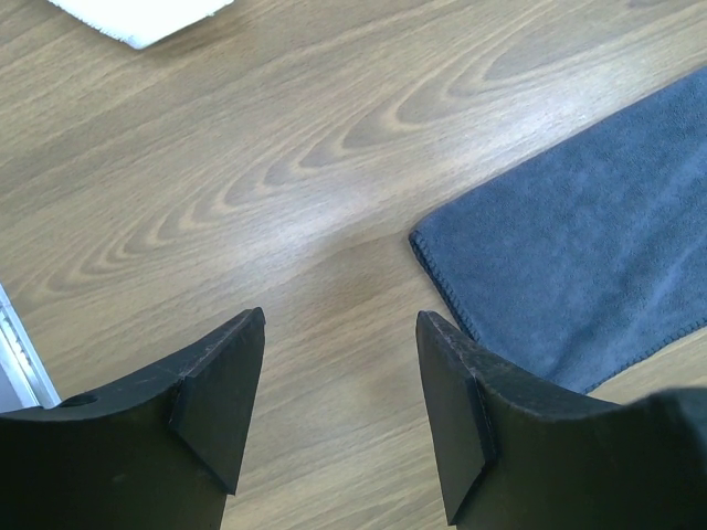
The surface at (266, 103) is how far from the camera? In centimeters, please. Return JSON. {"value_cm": 25.2}
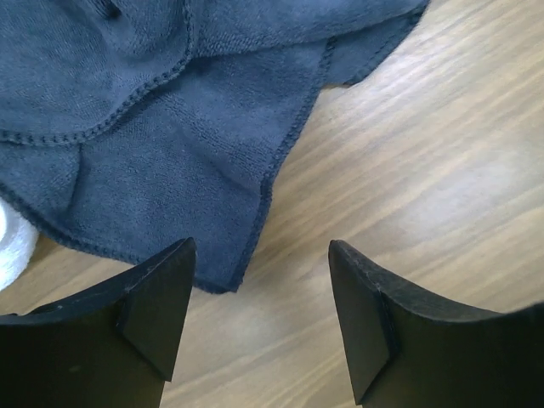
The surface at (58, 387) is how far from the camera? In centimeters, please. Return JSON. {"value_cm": 6.1}
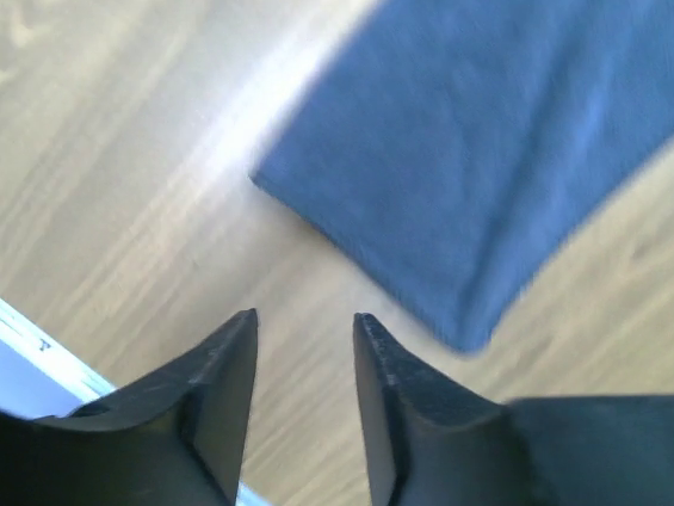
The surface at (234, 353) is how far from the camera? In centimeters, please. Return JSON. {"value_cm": 11.1}
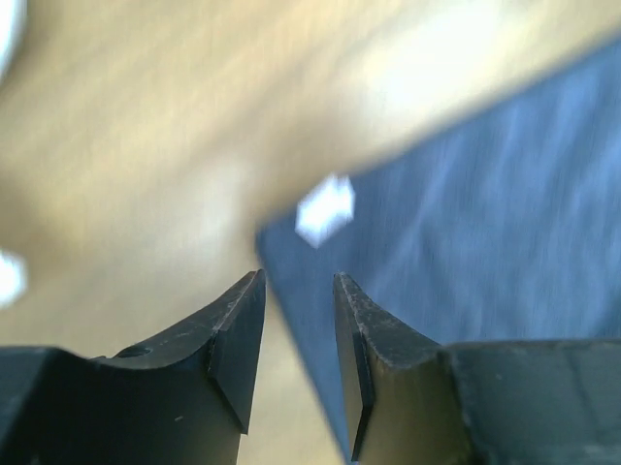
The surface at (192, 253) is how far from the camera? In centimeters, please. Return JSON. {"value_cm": 19.6}
